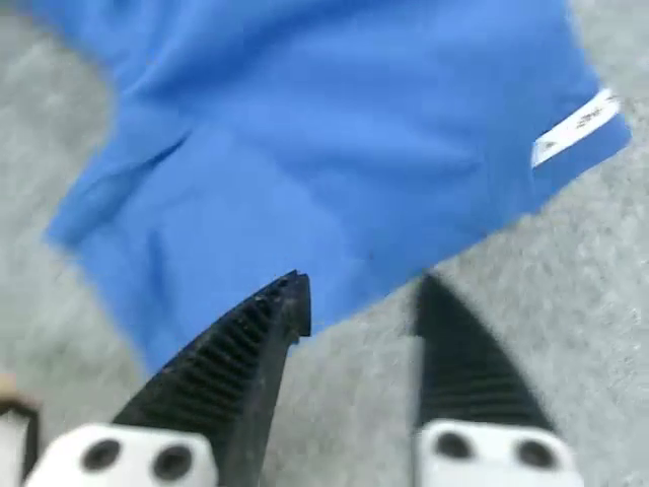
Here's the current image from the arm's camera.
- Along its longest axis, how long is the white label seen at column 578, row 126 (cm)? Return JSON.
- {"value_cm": 5.1}
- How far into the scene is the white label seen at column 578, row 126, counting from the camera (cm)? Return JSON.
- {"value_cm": 22.0}
